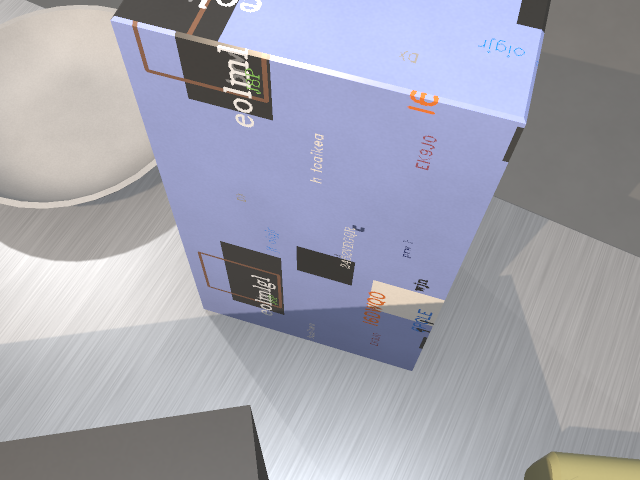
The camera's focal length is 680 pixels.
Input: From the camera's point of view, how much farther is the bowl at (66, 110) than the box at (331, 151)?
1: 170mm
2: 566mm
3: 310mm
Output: 1: 170mm
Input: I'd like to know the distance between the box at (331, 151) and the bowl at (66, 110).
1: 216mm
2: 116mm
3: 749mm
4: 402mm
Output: 1: 216mm
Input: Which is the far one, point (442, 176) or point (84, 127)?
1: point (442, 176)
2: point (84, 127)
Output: 2: point (84, 127)
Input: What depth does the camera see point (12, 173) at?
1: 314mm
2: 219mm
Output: 1: 314mm
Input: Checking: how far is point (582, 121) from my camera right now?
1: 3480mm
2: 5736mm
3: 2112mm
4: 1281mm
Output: 4: 1281mm
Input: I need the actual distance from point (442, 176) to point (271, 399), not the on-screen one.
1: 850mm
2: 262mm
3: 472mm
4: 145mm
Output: 4: 145mm
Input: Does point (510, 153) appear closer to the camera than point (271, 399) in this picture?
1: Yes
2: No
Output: 1: Yes
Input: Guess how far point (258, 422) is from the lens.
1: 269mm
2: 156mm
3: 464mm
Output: 1: 269mm
